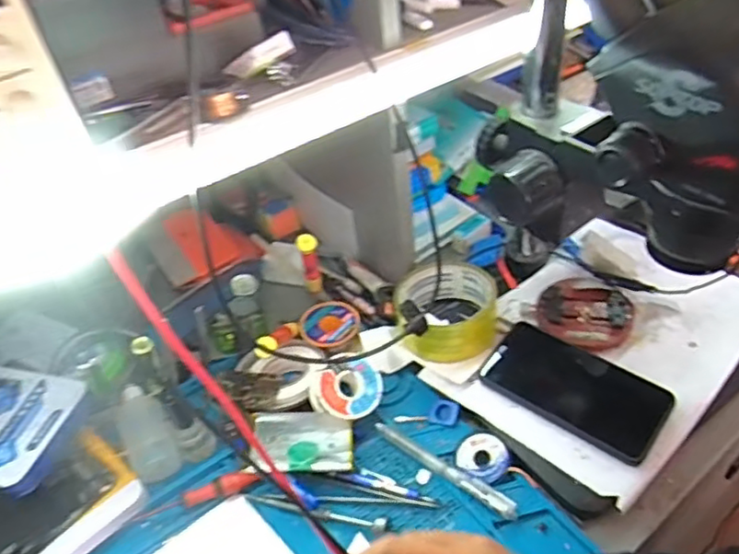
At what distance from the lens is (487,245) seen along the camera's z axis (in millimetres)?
690

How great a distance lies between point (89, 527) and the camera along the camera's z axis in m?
0.47

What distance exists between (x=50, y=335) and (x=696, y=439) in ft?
1.82

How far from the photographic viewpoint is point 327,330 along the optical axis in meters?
0.58

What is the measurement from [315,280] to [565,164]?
0.785ft

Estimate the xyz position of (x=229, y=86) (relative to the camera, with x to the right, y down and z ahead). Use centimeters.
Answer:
(-8.3, -11.6, 40.5)

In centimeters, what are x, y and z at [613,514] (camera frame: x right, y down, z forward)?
(18.1, 17.6, 43.8)

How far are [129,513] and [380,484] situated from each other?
18.9 centimetres

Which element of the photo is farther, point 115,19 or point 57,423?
point 57,423

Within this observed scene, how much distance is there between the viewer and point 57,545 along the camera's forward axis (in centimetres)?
46.0

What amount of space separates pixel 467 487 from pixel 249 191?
1.310 feet

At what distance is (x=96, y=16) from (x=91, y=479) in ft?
1.04

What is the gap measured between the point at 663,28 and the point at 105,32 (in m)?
0.34

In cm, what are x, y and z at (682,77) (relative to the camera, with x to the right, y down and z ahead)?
(17.6, -11.1, 34.1)

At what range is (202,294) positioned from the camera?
0.68 meters

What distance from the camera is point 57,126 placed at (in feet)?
1.18

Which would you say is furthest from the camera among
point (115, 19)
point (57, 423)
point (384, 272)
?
point (384, 272)

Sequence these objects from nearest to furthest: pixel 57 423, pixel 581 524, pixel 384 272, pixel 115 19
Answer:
pixel 115 19 → pixel 581 524 → pixel 57 423 → pixel 384 272

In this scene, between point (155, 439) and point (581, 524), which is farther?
point (155, 439)

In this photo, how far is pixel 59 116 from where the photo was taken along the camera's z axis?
0.36 metres

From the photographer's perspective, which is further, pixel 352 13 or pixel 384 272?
pixel 384 272

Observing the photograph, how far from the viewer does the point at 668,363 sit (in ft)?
1.72

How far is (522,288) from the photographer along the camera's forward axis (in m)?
0.60
